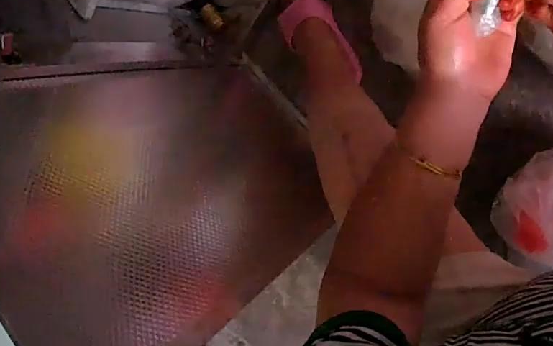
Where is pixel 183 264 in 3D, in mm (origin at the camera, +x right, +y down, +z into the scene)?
(-231, 211, 1024)

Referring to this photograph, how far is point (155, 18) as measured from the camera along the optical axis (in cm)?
70.6

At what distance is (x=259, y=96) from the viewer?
803 millimetres

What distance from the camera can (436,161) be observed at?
0.328m

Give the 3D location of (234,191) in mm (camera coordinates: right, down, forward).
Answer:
(-85, 36, 880)

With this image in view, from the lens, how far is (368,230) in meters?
0.359

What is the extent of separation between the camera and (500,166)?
2.451ft

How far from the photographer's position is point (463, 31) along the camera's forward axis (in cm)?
29.0

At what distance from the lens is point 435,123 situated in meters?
0.315

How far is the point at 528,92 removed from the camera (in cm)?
68.1

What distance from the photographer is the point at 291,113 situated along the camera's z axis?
2.624ft
